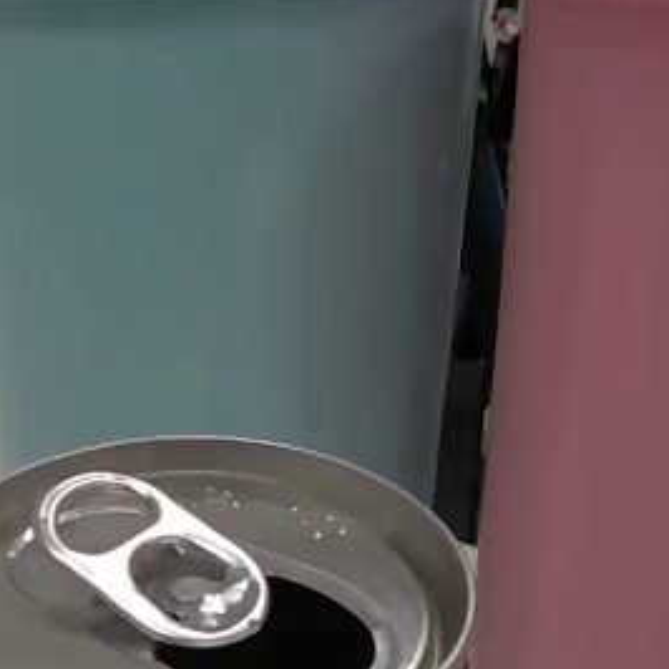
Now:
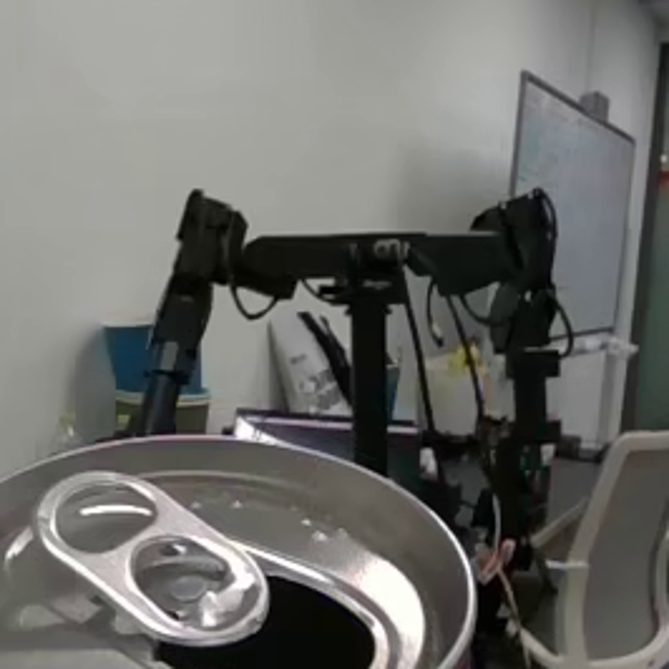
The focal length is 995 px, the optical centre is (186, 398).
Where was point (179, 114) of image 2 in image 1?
out of view
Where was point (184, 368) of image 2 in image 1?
out of view
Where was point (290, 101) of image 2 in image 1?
out of view
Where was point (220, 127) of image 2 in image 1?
out of view
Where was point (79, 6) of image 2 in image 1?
out of view
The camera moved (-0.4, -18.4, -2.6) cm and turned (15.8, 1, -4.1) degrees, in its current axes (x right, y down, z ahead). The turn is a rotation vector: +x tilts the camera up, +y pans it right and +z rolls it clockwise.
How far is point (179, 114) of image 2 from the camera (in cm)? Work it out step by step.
In image 1: out of view, so can't triangulate
Depth: about 218.3 cm
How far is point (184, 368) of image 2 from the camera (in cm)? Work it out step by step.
In image 1: out of view, so can't triangulate
Depth: about 82.9 cm
